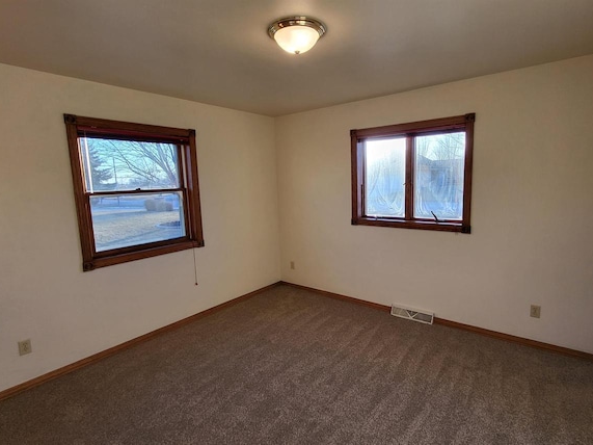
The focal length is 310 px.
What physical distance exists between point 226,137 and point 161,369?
99.3 inches

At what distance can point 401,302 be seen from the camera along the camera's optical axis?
3508 mm

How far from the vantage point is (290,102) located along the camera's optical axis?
11.5ft

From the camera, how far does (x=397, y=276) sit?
11.5ft

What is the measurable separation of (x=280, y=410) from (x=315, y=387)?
1.08ft

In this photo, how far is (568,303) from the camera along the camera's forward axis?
2.61 metres

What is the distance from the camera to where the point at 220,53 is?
2.11m

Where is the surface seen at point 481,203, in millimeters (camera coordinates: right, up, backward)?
(1700, 176, -2899)

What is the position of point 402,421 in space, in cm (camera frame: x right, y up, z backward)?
(66, -124, -196)

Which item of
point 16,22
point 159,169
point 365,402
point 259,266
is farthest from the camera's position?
point 259,266

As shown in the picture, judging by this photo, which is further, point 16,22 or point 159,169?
point 159,169

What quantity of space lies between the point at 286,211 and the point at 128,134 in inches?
86.4

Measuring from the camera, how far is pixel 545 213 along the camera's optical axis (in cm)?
262

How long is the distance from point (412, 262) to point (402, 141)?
4.25ft

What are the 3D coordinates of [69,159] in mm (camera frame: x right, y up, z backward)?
(-1835, 507, -2504)

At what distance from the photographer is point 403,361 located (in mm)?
2592

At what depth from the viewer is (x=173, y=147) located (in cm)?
332

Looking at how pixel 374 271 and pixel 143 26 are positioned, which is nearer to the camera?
pixel 143 26

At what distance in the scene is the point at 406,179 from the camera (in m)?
3.35

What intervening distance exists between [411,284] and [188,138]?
286 centimetres

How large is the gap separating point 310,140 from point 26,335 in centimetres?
335

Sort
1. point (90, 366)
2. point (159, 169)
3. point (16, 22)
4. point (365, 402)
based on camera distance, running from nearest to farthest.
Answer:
point (16, 22) → point (365, 402) → point (90, 366) → point (159, 169)

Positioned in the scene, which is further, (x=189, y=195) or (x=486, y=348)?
(x=189, y=195)
